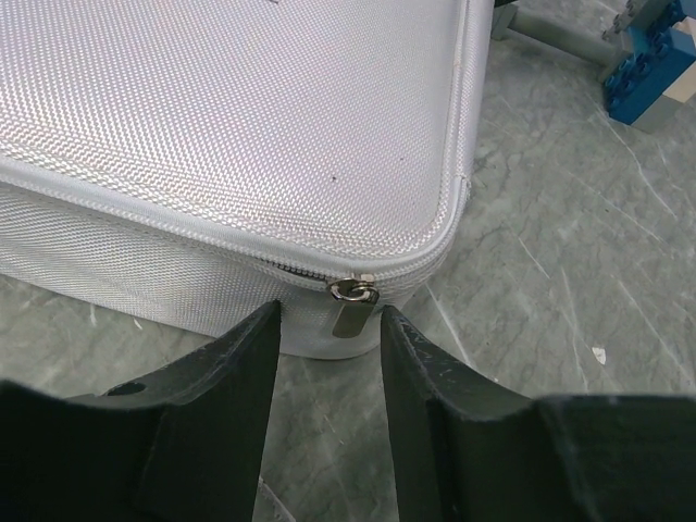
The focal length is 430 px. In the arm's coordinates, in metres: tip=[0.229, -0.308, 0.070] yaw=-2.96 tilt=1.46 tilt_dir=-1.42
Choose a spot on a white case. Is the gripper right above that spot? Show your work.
White case: pixel (213, 158)
Where the gripper would land: (329, 314)
Error right in the image: about -0.043 m
Error up in the image: about 0.026 m
Image right, in the arm's axes = (cos(yaw), sin(yaw)) = (cos(-2.96), sin(-2.96)) = (-0.984, -0.181)
Image up, in the arm's axes = (-sin(yaw), cos(yaw)) = (0.181, -0.984)
Move = error right * image right + error up * image up = -0.043 * (-0.984, -0.181) + 0.026 * (0.181, -0.984) = (0.047, -0.018) m
Goal = tip + move = (0.229, -0.308) + (0.047, -0.018) = (0.276, -0.326) m
Distance to move = sqrt(0.047^2 + (-0.018)^2) = 0.050 m
Lined up (within 0.02 m)? 0.050 >= 0.02, so no
